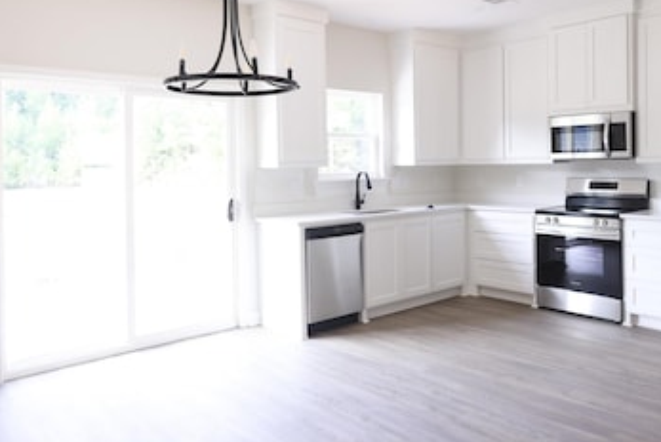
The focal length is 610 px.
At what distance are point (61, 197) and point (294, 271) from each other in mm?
1803

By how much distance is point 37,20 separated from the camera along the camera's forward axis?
13.0 feet

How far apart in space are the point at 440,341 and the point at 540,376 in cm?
93

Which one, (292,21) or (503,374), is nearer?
(503,374)

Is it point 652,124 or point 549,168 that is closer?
point 652,124

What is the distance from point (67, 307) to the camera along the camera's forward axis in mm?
4350

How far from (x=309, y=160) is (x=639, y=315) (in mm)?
2963

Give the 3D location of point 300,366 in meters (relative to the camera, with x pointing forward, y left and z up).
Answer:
(4.23, 0.20, -0.98)

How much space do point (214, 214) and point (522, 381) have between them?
105 inches

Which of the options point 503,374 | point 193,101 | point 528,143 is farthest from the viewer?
point 528,143

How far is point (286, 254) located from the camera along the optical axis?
5.03 metres

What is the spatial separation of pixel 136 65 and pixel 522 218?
3640 millimetres

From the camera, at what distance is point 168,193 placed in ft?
15.6

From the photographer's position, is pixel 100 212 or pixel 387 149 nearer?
pixel 100 212

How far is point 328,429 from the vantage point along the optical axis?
3.24 m

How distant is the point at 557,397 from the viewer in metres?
3.60

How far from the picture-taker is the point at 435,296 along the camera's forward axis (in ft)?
19.9

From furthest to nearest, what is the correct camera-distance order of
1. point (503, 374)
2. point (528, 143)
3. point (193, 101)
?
point (528, 143) → point (193, 101) → point (503, 374)

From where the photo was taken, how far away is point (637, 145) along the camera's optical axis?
5.10 metres

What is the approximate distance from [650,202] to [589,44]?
1.49m

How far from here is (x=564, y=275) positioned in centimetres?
543

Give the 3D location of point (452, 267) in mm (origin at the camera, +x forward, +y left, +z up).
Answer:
(6103, -1205, -452)

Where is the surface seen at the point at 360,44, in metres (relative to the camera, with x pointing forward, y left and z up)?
(5.98, -0.30, 1.75)
